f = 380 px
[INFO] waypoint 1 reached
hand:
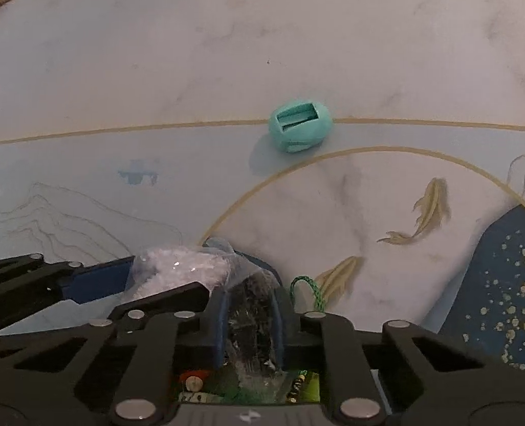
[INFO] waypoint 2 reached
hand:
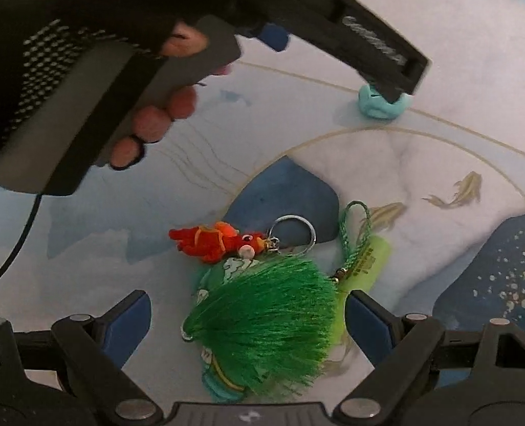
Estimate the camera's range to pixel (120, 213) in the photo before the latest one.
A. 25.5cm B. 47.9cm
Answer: A. 25.5cm
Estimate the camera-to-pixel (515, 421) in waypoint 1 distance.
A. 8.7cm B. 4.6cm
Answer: B. 4.6cm
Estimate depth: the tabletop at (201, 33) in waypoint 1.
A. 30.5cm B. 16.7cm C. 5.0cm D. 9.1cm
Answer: A. 30.5cm
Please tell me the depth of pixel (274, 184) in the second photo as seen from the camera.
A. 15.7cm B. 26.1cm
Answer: B. 26.1cm
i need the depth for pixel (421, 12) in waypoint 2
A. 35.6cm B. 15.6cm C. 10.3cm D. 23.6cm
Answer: A. 35.6cm
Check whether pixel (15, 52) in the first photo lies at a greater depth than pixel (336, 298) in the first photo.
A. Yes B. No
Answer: A. Yes
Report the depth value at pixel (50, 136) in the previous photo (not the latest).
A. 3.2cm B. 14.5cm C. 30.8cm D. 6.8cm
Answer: C. 30.8cm
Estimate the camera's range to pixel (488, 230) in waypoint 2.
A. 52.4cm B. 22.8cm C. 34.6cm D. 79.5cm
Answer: B. 22.8cm
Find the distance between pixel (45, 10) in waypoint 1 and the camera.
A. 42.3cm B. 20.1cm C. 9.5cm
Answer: A. 42.3cm
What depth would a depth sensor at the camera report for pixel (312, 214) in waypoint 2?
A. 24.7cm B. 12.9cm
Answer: A. 24.7cm
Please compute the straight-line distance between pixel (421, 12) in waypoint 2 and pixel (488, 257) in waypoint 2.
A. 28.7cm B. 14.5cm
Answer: A. 28.7cm
